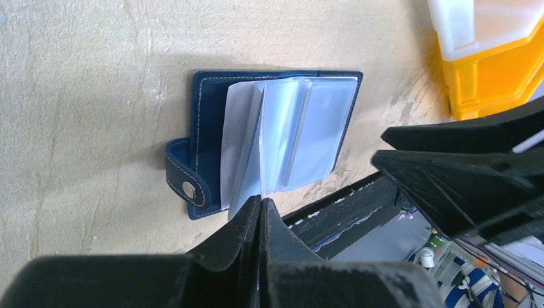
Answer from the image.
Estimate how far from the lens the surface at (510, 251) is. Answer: 27.0 inches
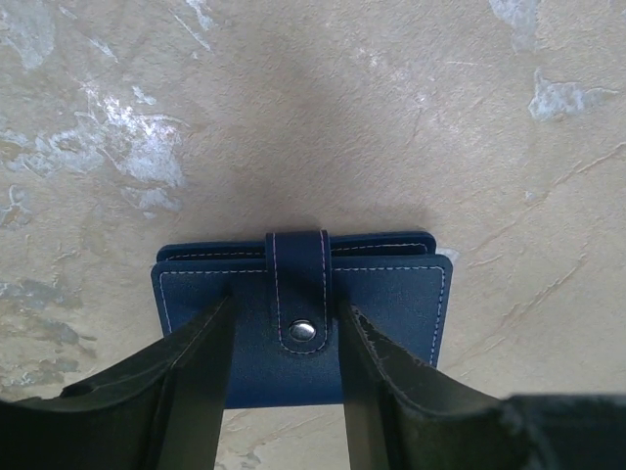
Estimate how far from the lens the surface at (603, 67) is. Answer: 5.3 inches
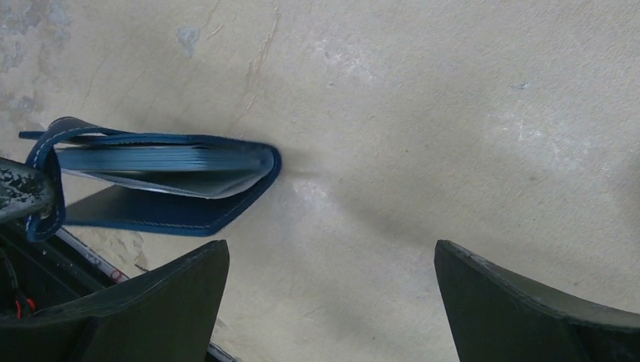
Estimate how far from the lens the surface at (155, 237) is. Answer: 10.2 inches
